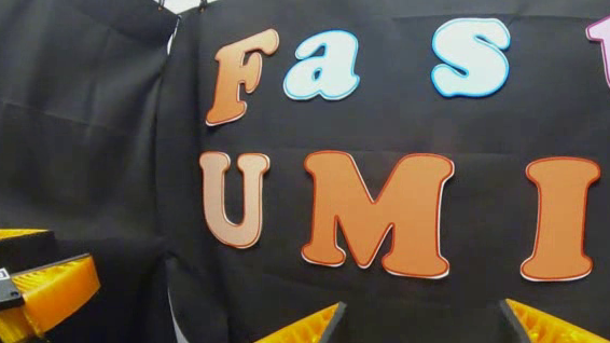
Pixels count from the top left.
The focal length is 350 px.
### Estimate depth: pixel x=273, y=193.
90.9 cm

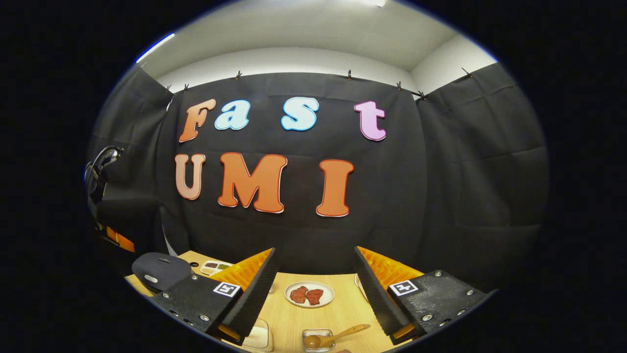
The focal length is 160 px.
### Estimate depth: pixel x=430, y=107.
78.0 cm

